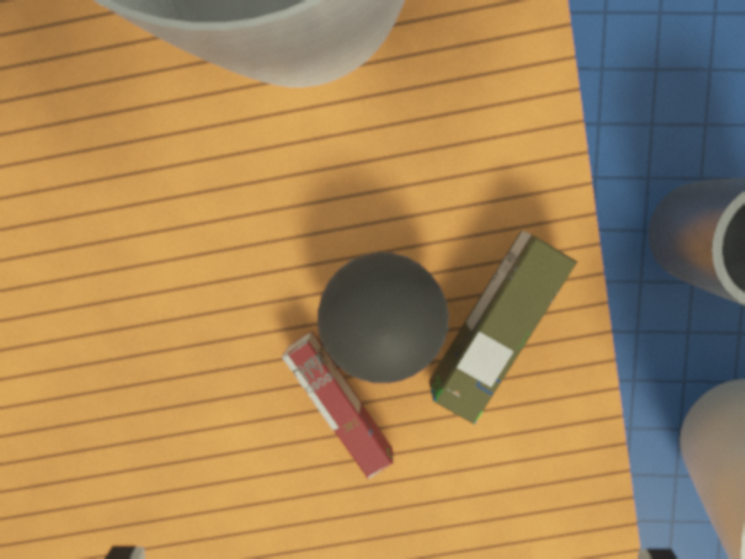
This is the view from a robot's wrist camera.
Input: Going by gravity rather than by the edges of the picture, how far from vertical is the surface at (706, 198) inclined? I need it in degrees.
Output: 1
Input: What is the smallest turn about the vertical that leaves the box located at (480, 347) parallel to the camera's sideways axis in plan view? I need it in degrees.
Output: 60
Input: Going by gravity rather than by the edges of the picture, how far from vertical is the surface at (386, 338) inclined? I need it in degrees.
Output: 83
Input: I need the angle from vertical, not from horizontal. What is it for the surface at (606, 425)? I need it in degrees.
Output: 90
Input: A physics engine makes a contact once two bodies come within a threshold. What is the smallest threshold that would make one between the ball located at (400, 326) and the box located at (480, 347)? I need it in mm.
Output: 7
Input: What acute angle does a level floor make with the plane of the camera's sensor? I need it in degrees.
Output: 9
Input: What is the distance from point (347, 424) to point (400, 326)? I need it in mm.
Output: 52
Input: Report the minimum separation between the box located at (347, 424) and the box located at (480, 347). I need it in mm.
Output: 25
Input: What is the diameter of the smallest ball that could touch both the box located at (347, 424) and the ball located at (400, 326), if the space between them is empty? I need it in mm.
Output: 6
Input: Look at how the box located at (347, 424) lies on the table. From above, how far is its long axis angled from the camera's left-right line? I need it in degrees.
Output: 56
